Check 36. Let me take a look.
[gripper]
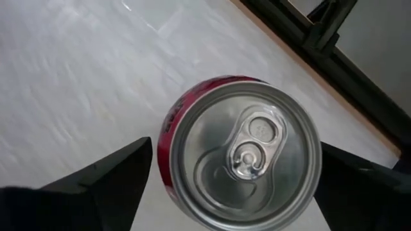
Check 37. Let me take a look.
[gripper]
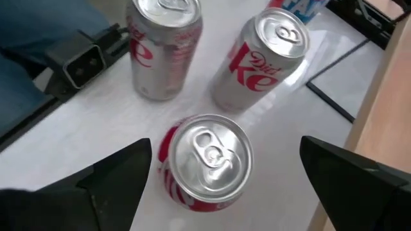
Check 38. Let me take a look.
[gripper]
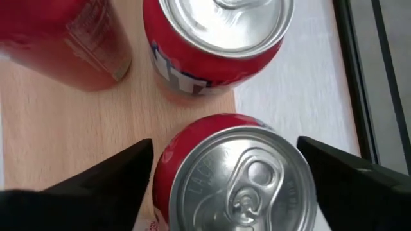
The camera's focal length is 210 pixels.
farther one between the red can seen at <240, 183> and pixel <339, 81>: pixel <339, 81>
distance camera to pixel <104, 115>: 177 mm
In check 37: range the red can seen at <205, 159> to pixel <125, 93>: 173 mm
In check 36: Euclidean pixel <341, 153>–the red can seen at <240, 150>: 43 mm
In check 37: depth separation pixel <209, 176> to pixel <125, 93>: 133 mm
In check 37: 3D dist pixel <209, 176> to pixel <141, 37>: 125 mm
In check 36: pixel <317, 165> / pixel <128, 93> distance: 165 mm
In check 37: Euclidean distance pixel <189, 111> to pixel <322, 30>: 326 mm
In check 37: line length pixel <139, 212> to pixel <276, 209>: 160 mm
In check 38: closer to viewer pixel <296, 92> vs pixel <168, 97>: pixel <168, 97>
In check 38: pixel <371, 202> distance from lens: 62 mm
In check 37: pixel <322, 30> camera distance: 411 mm
